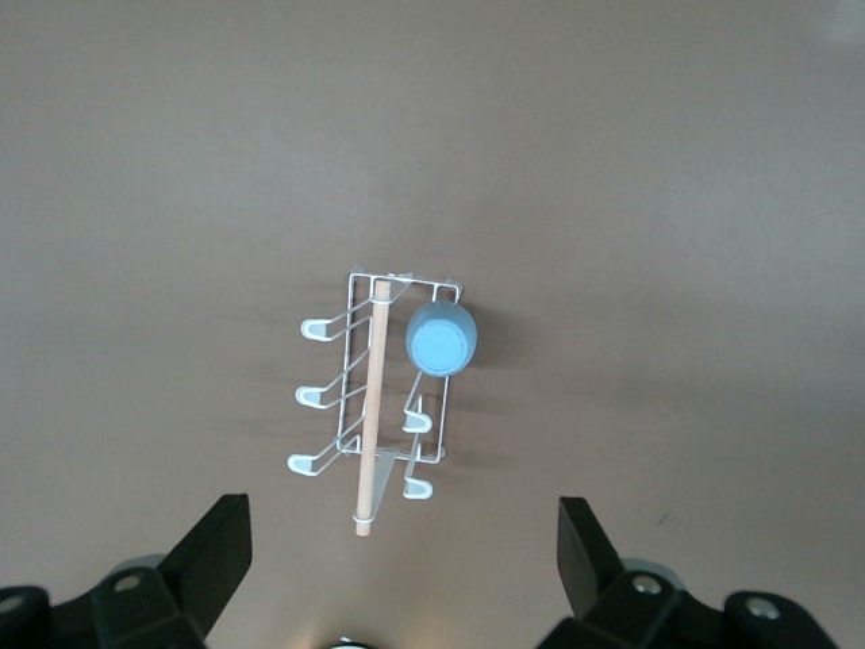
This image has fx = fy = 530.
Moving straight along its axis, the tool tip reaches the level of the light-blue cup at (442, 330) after 0.322 meters.
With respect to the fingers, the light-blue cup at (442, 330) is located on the right.
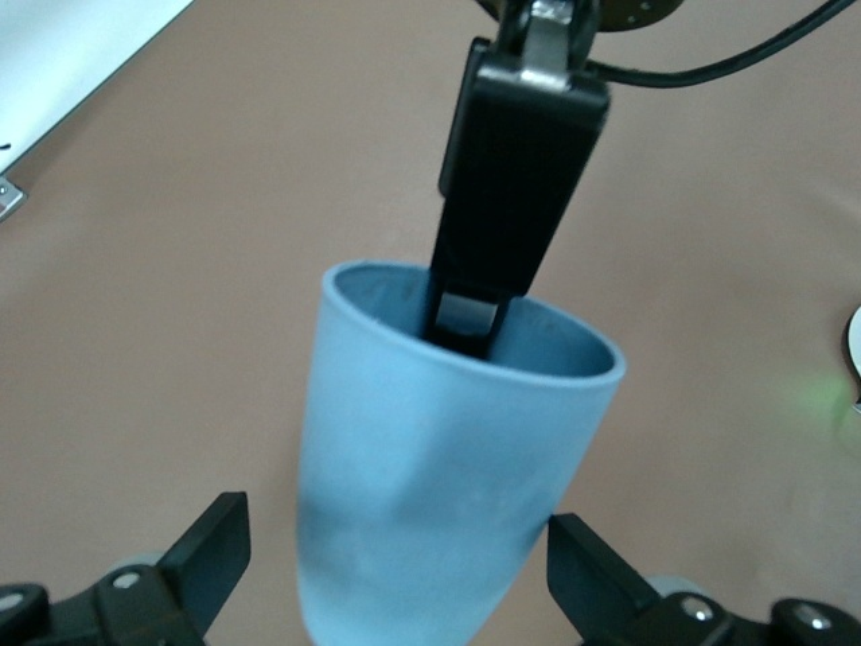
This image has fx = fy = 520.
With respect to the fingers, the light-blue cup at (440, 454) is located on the right.
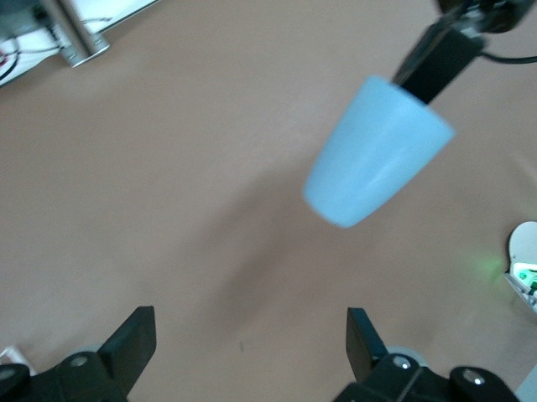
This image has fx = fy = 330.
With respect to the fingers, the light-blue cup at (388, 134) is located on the right.
